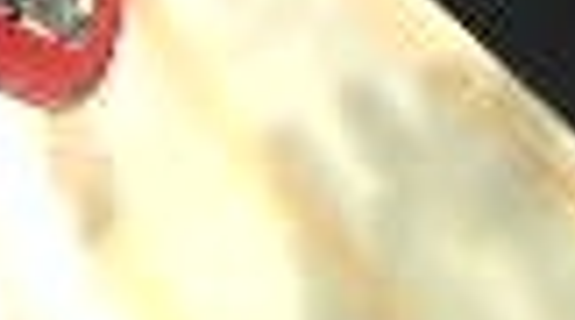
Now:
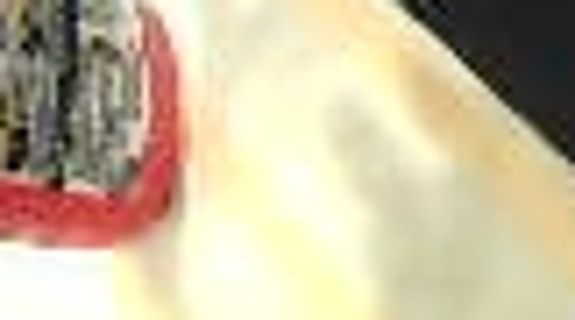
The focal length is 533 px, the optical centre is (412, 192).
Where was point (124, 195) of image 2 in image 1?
[69, 41]
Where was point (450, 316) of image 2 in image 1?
[341, 141]
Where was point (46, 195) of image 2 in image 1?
[3, 24]
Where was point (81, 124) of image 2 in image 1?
out of view
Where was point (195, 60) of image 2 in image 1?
out of view
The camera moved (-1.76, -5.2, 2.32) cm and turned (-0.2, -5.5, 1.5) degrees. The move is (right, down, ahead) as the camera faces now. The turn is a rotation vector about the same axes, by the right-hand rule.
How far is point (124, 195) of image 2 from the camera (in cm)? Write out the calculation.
Same point in image 1: (69, 41)
Lens distortion: too large to triangulate
Depth by eye ≈ 15.9 cm
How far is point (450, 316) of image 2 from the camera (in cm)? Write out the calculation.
Same point in image 1: (341, 141)
Lens distortion: small
With the camera's turn undone = (341, 141) rotated by (0.2, 5.5, -1.5) degrees = (391, 141)
Shift in y = 141 − 316 = -175 px
Pixels from centre = 141 − 192 = -51 px
Depth = (focal length × move down − pixels from centre × move ahead) / shift = (533 × (-5.2) − (-51) × 2.32) / (-175) = (-2771.6 − (-118.32)) / (-175) = -2653.28 / (-175) = 15.2 cm
